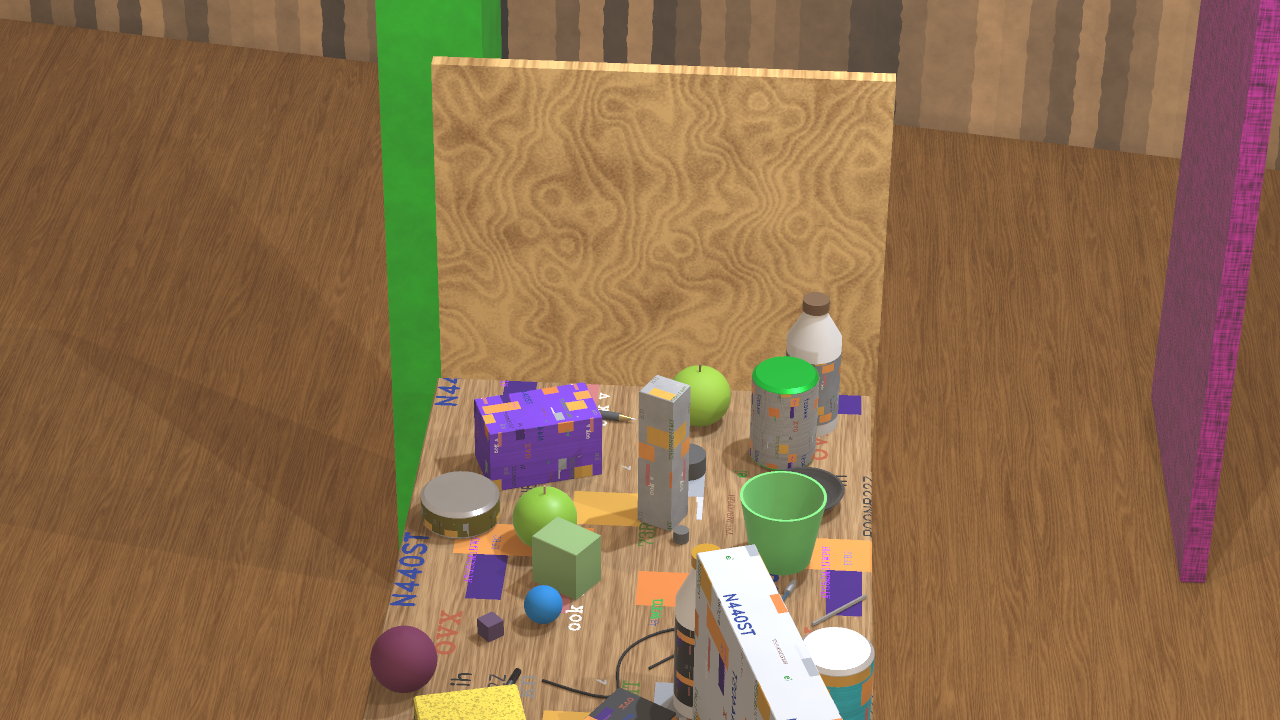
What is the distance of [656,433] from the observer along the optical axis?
10.064 ft

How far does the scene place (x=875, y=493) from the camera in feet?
15.574

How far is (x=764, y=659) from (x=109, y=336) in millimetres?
2747

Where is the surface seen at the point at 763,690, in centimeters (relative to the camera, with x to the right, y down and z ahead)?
(10.9, 29.3, 257.0)

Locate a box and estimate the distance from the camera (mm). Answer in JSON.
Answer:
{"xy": [538, 436], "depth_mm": 3163}

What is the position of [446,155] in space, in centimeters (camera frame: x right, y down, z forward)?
(-22.3, -23.5, 333.5)

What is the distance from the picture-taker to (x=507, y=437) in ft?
10.339

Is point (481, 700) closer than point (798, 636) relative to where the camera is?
No

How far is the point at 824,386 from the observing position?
324.7cm

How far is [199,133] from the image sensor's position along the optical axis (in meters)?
5.761

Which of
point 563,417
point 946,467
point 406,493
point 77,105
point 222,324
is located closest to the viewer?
point 563,417

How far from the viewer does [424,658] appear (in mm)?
2861

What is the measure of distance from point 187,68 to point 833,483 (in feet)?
10.265

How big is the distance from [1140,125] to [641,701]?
10.259ft

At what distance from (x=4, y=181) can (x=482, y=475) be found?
8.853 feet

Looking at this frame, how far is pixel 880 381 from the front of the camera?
502.9 cm

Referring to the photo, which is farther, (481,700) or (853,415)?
(853,415)

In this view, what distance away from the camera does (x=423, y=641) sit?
9.409 feet
